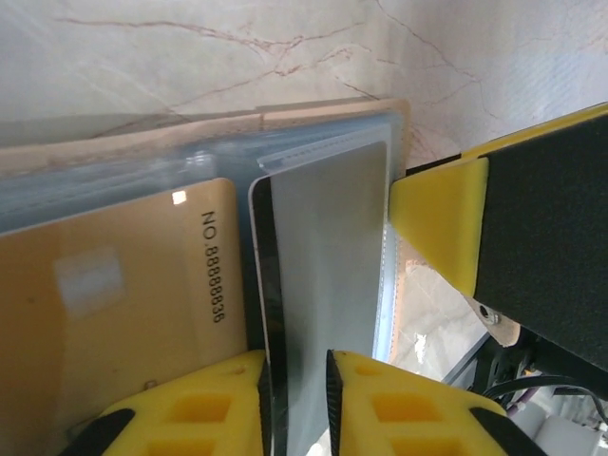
vertical aim offset for the gold credit card at x=123, y=284, gripper frame ... up: 36 mm
three-part gripper move to the tan-edged cover at x=142, y=142 ... left: 29 mm; up: 57 mm; forward: 0 mm
the gold credit card at x=123, y=284 offset left or right of the gripper ... left: 30 mm
